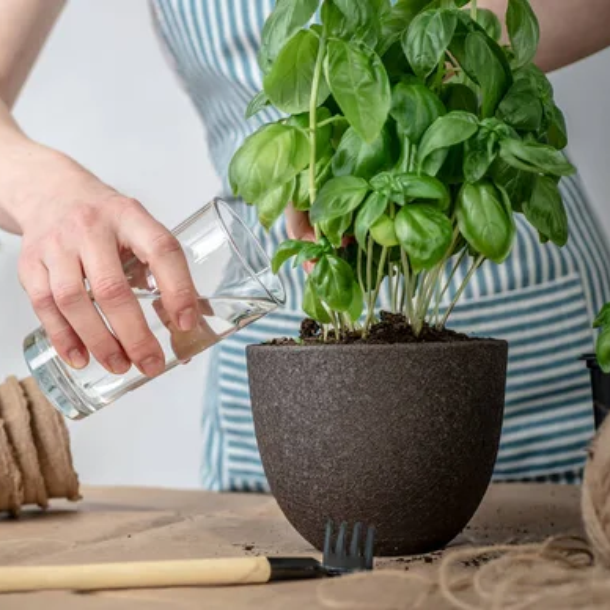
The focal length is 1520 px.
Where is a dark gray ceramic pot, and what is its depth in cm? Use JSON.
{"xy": [379, 434], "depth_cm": 77.4}
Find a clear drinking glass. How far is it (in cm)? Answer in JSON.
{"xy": [222, 312], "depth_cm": 83.7}
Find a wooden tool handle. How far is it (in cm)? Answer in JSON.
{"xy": [124, 576], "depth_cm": 70.4}
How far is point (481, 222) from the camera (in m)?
0.742
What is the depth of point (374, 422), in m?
0.773
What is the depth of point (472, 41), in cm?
74.5
